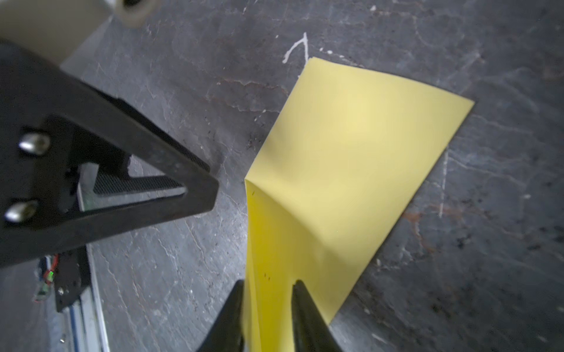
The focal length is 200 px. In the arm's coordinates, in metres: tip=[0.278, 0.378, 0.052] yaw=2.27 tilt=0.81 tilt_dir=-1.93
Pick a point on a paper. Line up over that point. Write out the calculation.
Paper: pixel (365, 127)
Where the gripper would land: (292, 273)
Gap right in the image ≈ 0.048 m
Gap up in the image ≈ 0.082 m
Image right, in the arm's axes = (cos(yaw), sin(yaw)) = (cos(2.27), sin(2.27)) = (-0.644, 0.765)
Image up, in the arm's axes = (-sin(yaw), cos(yaw)) = (-0.765, -0.644)
Move = gap right * image right + gap up * image up = 0.048 * (-0.644, 0.765) + 0.082 * (-0.765, -0.644) = (-0.094, -0.016) m
Goal = tip + move = (0.278, 0.378) + (-0.094, -0.016) = (0.184, 0.362) m
Length of the move = sqrt((-0.094)^2 + (-0.016)^2) = 0.095 m
Lined up before moving (within 0.02 m)? 0.095 >= 0.02, so no
